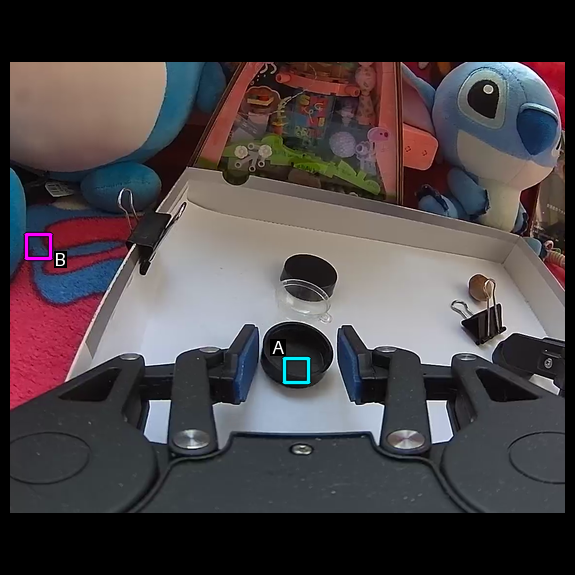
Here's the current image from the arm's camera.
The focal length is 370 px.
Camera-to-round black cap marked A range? approximately 6.7 in
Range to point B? approximately 7.8 in
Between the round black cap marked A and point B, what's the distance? approximately 7.1 in
